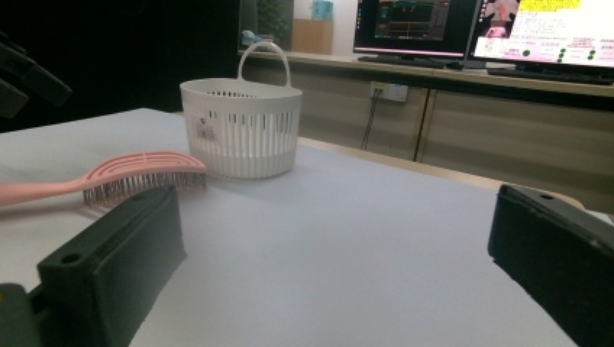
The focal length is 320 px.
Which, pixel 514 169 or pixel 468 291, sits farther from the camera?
pixel 514 169

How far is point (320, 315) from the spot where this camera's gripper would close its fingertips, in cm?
12.7

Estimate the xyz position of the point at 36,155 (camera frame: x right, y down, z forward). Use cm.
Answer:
(-36.5, -2.4, 42.3)

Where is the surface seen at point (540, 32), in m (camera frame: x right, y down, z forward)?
(1.046, -0.629, 1.395)

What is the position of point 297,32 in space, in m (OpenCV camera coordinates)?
(-0.057, -0.892, 1.991)

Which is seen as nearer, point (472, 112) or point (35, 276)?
point (35, 276)

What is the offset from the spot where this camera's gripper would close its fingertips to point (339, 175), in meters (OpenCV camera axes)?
(0.034, -0.003, 0.300)

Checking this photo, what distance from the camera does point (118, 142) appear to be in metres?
0.482

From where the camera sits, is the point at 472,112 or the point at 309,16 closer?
the point at 472,112

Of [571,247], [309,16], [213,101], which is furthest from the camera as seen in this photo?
[309,16]

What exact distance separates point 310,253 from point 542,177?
1444 mm

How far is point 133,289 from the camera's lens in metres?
0.064

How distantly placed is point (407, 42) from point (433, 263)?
1687mm

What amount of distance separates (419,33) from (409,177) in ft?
4.948

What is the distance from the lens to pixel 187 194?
346 mm

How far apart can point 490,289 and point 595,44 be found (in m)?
1.657

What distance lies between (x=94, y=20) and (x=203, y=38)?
1.296ft

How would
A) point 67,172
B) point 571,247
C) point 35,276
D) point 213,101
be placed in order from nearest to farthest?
point 571,247 < point 35,276 < point 213,101 < point 67,172

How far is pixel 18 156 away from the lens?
0.413 m

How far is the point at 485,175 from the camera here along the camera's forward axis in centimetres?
141.6

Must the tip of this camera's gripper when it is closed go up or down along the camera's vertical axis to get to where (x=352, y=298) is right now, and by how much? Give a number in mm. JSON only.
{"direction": "down", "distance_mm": 82}

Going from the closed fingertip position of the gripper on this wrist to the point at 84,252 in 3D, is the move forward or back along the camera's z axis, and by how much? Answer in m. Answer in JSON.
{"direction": "back", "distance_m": 0.058}

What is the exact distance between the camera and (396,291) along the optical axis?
0.228 m

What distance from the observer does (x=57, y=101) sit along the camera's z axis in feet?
1.110

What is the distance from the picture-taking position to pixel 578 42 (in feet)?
4.407

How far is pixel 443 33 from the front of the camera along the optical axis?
159.5 centimetres

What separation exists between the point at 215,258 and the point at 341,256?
4.03 inches
